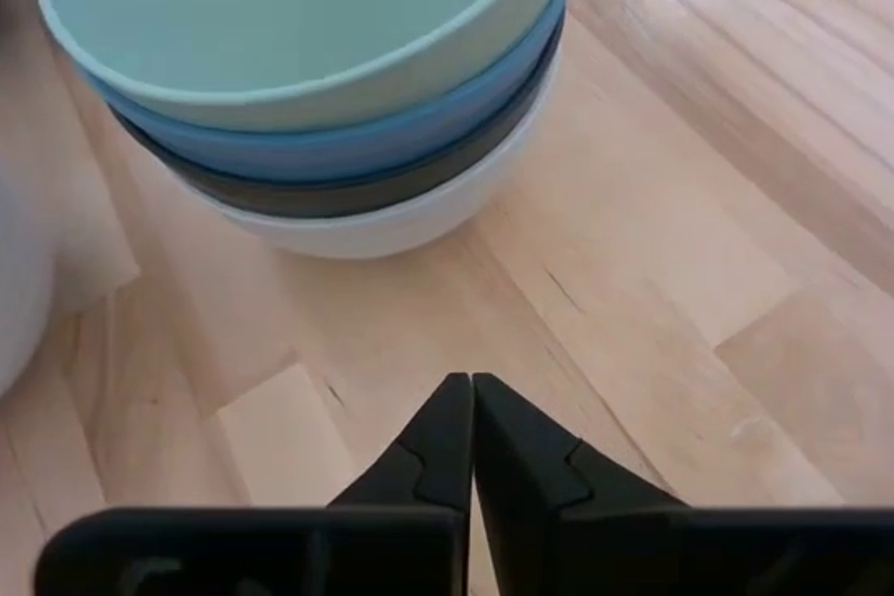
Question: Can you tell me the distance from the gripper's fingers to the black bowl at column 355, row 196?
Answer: The fingertips are 2.9 inches from the black bowl at column 355, row 196.

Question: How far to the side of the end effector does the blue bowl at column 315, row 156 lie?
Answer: Estimate: 1.6 inches left.

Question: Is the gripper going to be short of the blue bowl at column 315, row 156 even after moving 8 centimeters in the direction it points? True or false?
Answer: False.

